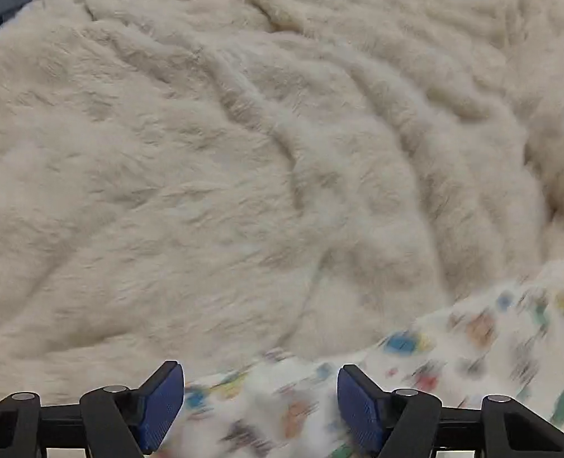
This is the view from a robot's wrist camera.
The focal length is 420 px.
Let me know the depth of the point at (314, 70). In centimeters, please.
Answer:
45.5
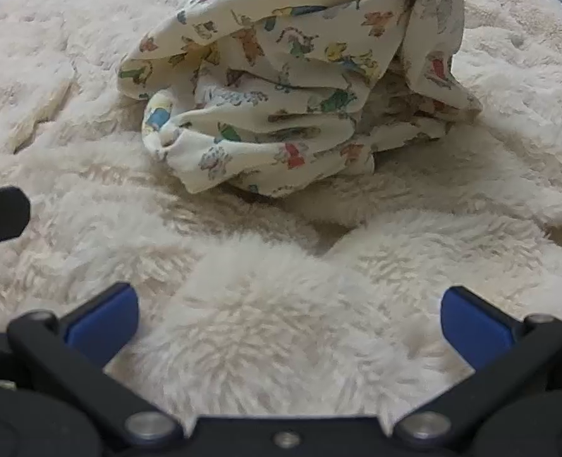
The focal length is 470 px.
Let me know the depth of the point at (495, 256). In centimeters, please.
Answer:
19.0
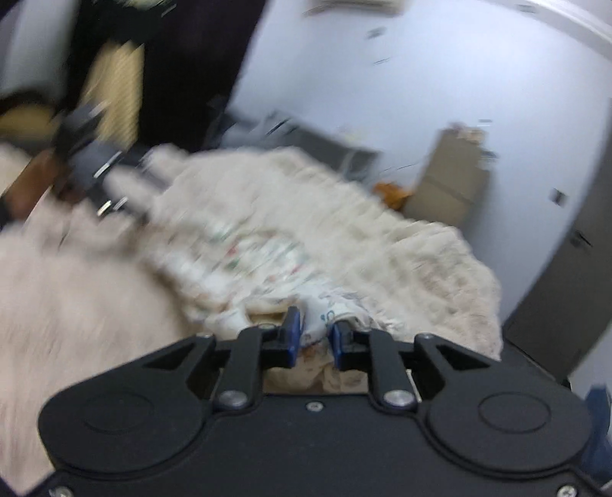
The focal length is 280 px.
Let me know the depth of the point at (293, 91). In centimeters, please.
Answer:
259.8
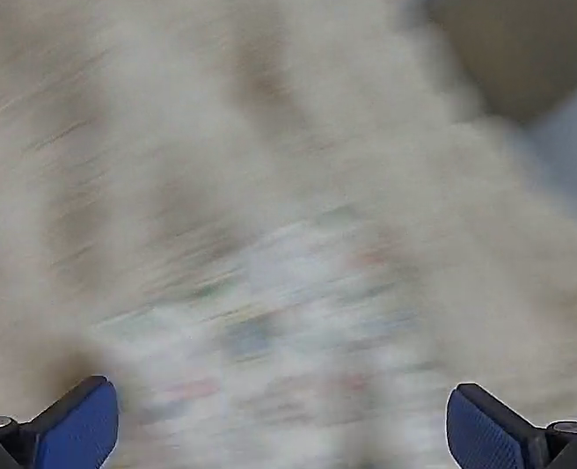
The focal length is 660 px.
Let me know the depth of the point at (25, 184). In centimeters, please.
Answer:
23.8
